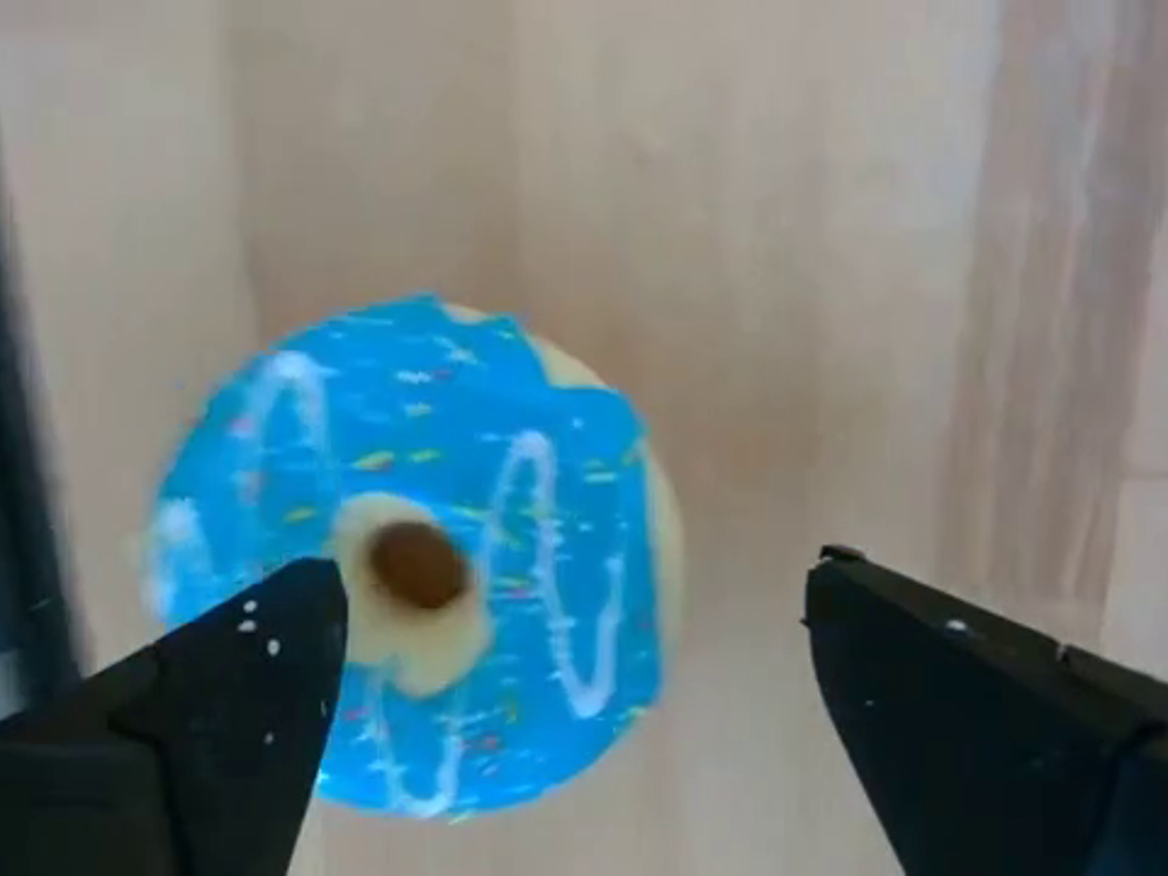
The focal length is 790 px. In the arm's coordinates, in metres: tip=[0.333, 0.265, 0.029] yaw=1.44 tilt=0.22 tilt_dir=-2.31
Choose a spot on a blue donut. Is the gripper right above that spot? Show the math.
Blue donut: pixel (412, 585)
Spot straight below the gripper: (574, 576)
Gap right in the image ≈ -0.026 m
Gap up in the image ≈ -0.007 m
Image right, in the arm's axes = (cos(yaw), sin(yaw)) = (cos(1.44), sin(1.44)) = (0.130, 0.991)
Image up, in the arm's axes = (-sin(yaw), cos(yaw)) = (-0.991, 0.130)
Move = gap right × image right + gap up × image up = -0.026 × (0.130, 0.991) + (-0.007) × (-0.991, 0.130) = (0.004, -0.027) m
Goal = tip + move = (0.333, 0.265) + (0.004, -0.027) = (0.337, 0.238) m
Length of the move = √(0.004² + (-0.027)²) = 0.027 m
Lined up (within 0.02 m)? 0.027 ≥ 0.02, so no
